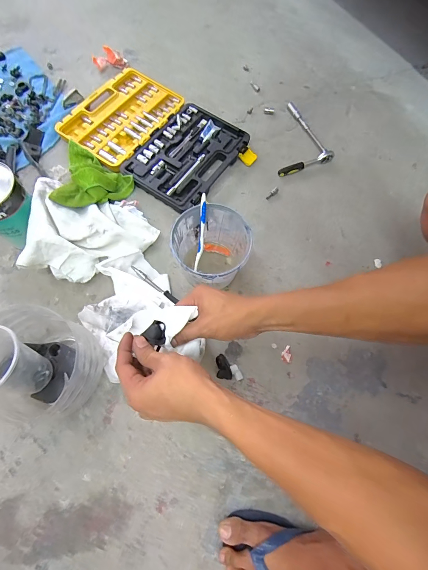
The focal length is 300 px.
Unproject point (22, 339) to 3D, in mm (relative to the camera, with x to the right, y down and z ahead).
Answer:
(-343, 98, 530)

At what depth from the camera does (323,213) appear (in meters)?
0.693

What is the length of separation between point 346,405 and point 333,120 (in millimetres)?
719

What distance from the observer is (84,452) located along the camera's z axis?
1.620ft

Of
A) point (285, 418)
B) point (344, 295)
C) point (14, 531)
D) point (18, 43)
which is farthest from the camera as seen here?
point (18, 43)

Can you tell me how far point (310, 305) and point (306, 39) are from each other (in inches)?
38.52

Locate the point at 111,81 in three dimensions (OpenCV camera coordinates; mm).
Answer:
(-263, -521, 758)

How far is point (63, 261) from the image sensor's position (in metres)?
0.560

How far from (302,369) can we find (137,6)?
1.140 meters

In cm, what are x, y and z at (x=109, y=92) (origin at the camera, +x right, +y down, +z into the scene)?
(-27.0, -49.8, 76.3)

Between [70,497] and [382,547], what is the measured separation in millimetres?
463

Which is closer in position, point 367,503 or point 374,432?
point 367,503

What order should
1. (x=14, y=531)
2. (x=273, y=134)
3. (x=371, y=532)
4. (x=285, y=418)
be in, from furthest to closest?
(x=273, y=134) > (x=14, y=531) > (x=285, y=418) > (x=371, y=532)

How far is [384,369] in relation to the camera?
57.0cm

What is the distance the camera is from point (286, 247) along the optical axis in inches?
25.63

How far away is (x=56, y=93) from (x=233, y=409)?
35.47 inches

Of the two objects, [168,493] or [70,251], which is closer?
[168,493]

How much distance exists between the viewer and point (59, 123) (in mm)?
701

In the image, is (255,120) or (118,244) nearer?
(118,244)

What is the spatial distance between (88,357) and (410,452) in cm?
57.0

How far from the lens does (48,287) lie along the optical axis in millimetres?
595

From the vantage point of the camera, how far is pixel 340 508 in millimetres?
237

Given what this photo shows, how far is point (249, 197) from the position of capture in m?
0.687
